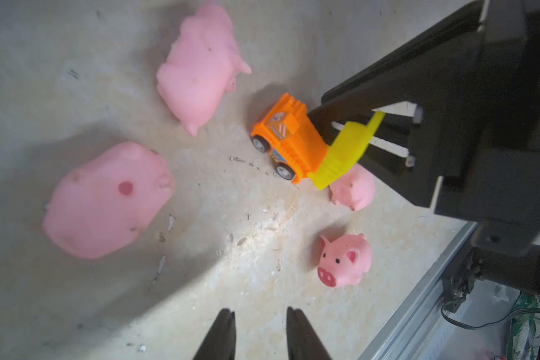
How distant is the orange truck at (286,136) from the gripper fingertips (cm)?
About 8.0 centimeters straight-line.

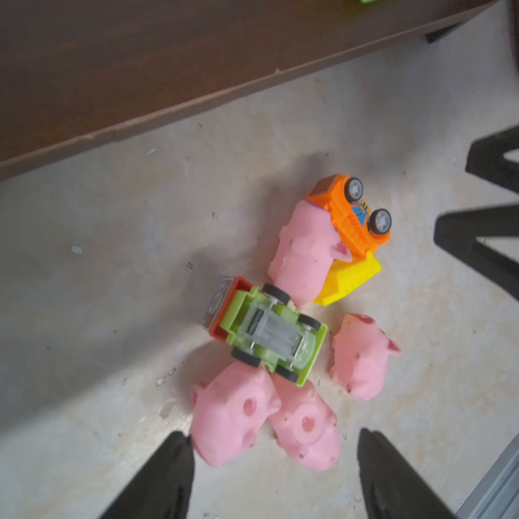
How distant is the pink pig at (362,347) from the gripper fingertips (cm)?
About 8.1 centimeters straight-line.

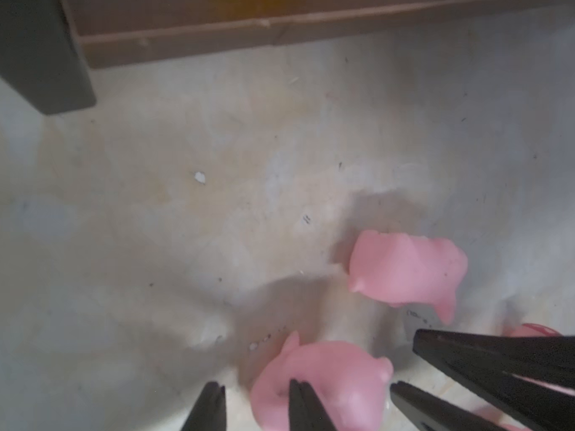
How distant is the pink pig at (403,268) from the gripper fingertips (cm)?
About 6.7 centimeters straight-line.

